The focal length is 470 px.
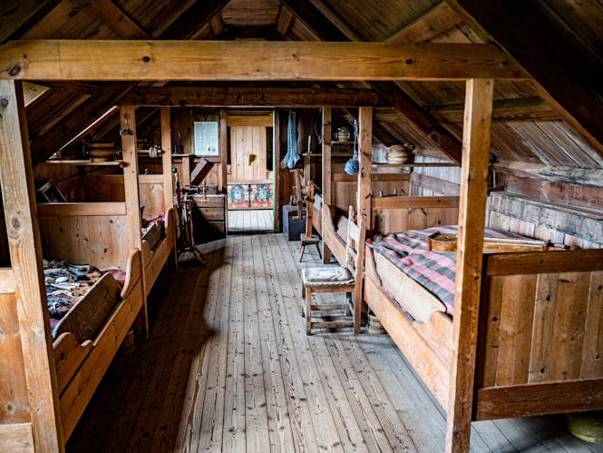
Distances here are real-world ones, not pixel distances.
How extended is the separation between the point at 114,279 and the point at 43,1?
7.14ft

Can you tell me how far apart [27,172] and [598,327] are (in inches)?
117

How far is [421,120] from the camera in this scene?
4422 mm

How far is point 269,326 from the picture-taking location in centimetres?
453

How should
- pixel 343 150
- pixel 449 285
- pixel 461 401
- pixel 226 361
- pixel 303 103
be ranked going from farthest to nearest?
pixel 343 150, pixel 303 103, pixel 226 361, pixel 449 285, pixel 461 401

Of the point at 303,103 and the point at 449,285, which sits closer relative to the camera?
the point at 449,285

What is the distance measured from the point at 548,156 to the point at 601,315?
4.72ft

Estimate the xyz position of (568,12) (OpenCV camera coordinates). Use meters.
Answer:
(1.26, -1.01, 2.21)

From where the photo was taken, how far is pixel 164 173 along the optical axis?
5.94 metres

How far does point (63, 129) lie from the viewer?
416 centimetres

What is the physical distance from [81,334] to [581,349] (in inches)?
112

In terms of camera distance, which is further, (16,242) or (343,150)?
(343,150)

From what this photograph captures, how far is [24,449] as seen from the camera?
92.0 inches

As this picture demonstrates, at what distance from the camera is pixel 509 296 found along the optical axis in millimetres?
2459

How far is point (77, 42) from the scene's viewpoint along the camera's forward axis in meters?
2.16

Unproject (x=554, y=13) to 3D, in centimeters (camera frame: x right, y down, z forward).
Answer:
(123, -103, 227)

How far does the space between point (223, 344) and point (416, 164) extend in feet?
7.93

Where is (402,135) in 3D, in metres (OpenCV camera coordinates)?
(1.34, -1.20, 6.24)

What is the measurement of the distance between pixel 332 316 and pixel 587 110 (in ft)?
9.92

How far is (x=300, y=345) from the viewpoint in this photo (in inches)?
163

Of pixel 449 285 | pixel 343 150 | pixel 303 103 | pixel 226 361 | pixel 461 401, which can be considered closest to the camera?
pixel 461 401

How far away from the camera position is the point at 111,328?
3.21 m

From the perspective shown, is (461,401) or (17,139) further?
(461,401)
